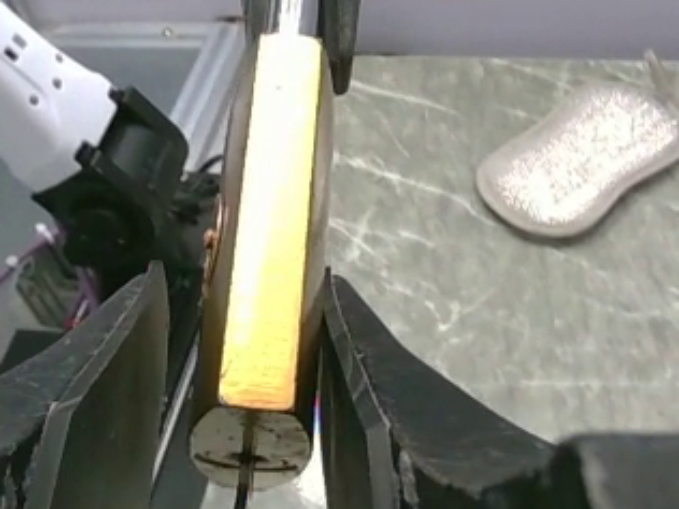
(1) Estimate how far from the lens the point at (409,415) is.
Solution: 0.086 m
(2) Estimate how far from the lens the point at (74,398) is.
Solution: 0.088 m
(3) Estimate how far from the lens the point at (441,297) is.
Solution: 0.556 m
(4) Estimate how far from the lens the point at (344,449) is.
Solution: 0.098 m
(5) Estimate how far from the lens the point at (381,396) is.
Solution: 0.091 m
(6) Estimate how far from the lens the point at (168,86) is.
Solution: 0.723 m
